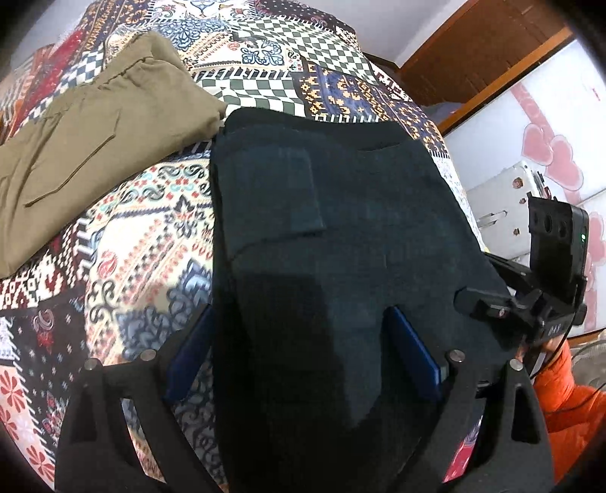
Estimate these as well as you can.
Query: Which one's further back, point column 282, row 344 or the patchwork quilt at column 151, row 228?
Result: patchwork quilt at column 151, row 228
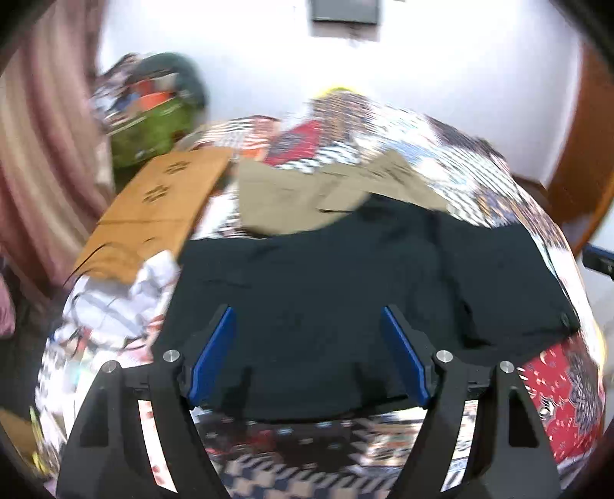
Query: Which one's further back, the flat cardboard box at column 154, row 215 or point column 259, row 316?
Result: flat cardboard box at column 154, row 215
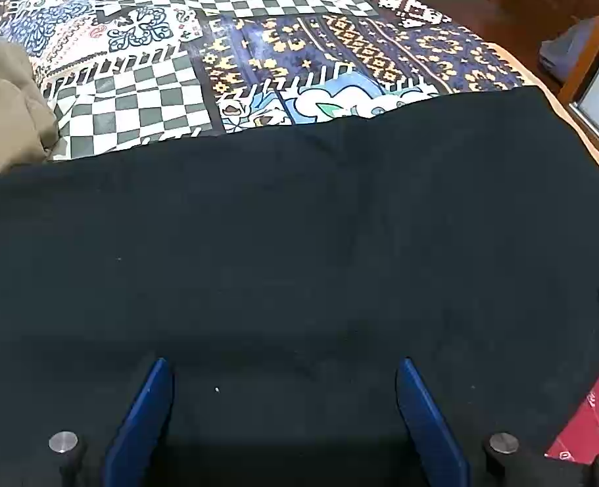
Query: Which one's further back, point column 561, row 76 or the black pants at column 219, row 263?
Result: point column 561, row 76
